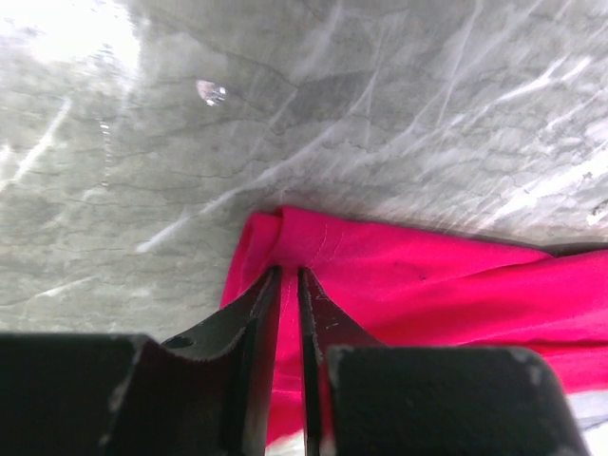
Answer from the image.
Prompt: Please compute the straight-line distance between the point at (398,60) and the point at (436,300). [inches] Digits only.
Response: 4.9

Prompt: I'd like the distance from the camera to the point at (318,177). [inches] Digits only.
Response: 4.8

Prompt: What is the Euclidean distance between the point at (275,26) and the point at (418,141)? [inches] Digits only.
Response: 2.3

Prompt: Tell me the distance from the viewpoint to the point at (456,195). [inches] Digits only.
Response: 5.5

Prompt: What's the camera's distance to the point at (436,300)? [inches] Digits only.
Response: 7.2

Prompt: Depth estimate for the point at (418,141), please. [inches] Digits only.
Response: 4.6

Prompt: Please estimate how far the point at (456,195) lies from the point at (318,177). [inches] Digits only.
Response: 2.2

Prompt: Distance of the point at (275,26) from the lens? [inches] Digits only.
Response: 3.3

